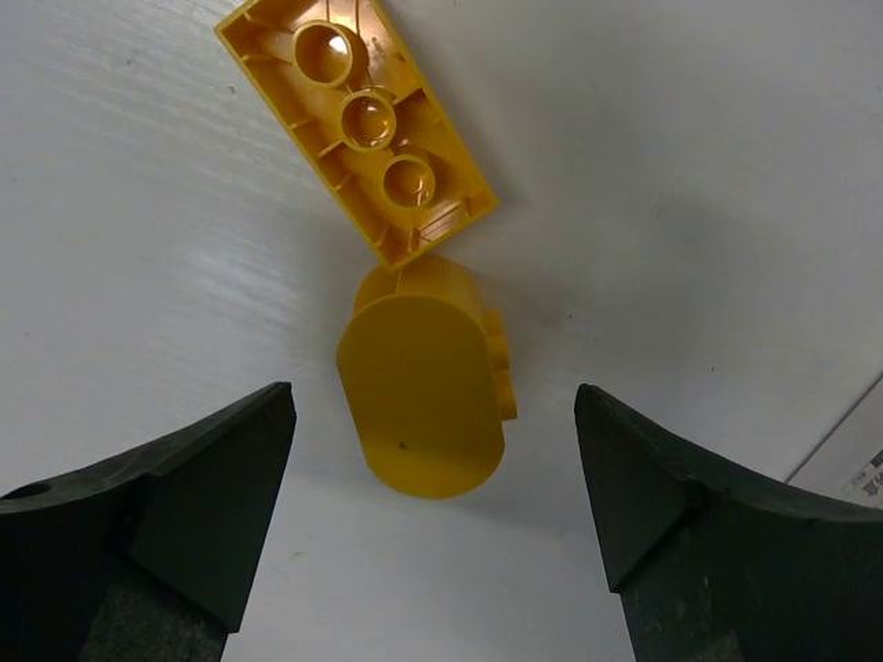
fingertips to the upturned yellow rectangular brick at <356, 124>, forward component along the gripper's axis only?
0.030m.
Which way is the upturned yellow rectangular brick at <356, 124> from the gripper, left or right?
Left.
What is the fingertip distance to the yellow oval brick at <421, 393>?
0.014m.
